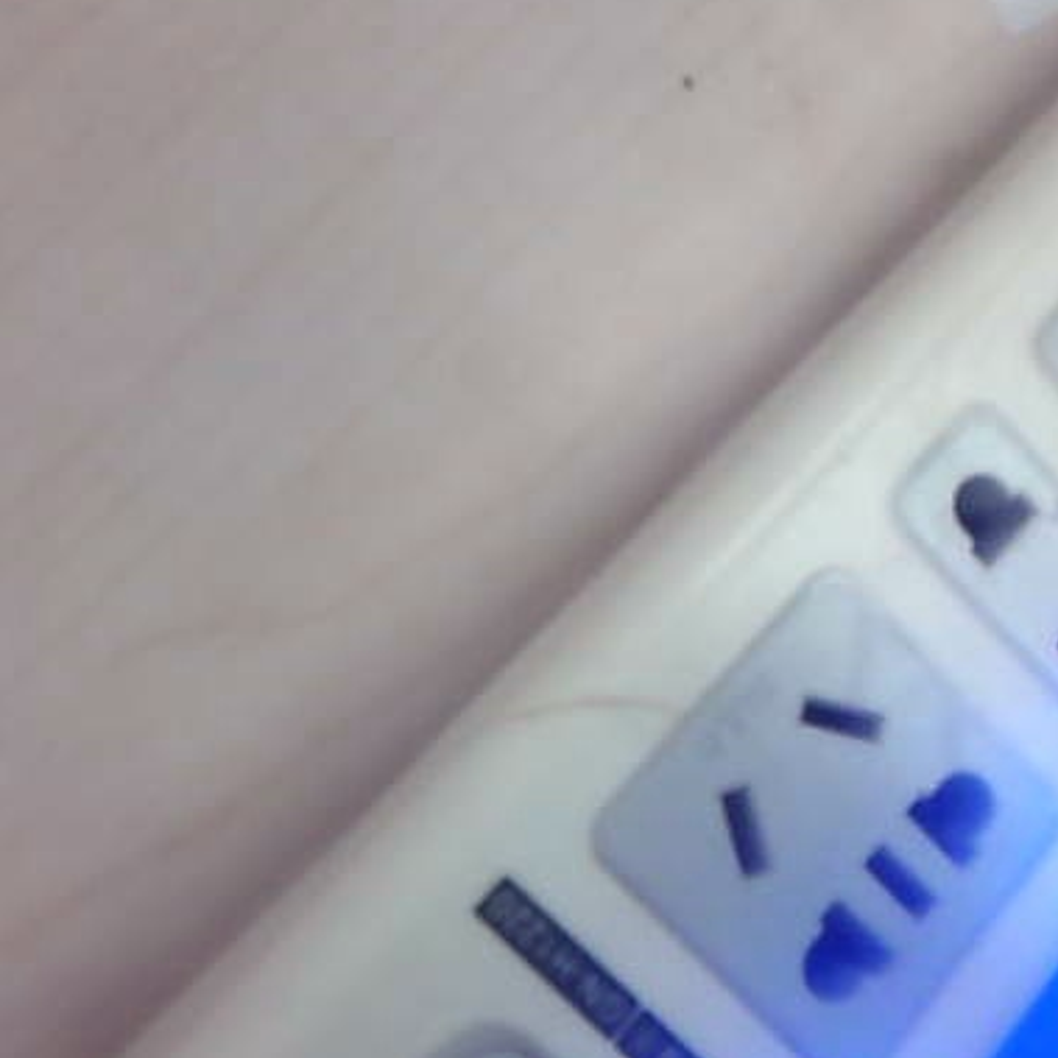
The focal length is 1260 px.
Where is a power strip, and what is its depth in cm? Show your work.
Pixel: (757, 850)
Opposite edges: (627, 550), (1054, 967)
Size in the image = √((1054 − 627)² + (967 − 550)²) = 597 px
Physical size ≈ 5.6 cm
Depth = focal length × physical size ÷ size in the image = 1260 × 5.6 ÷ 597 = 11.8 cm
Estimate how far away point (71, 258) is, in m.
0.131
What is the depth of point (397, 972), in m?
0.100
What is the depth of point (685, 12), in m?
0.155
